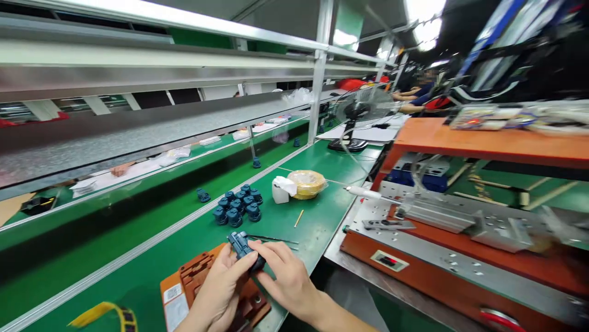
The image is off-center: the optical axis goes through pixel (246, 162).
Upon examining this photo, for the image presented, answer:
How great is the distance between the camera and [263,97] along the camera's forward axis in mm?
926

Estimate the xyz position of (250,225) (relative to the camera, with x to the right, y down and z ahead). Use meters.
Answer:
(0.013, 0.288, 0.501)

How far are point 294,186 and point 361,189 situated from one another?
0.182 m

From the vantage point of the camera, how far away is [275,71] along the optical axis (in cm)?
133.8

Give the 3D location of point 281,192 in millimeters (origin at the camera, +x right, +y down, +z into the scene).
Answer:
(136, 148, 555)

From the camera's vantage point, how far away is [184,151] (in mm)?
1321

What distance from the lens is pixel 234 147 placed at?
1.376 m

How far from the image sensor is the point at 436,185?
1.155 m

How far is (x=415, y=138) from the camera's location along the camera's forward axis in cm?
25.0

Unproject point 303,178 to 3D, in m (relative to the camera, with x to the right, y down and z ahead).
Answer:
(0.220, 0.080, 0.561)

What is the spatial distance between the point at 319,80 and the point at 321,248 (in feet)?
3.410

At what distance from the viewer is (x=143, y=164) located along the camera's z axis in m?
1.200

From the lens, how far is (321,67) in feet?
2.578

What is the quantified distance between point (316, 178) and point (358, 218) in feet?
0.693

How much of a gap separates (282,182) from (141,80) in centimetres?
148.6

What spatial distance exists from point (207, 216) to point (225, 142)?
1.183 metres

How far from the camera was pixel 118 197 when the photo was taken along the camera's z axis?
1.020 meters
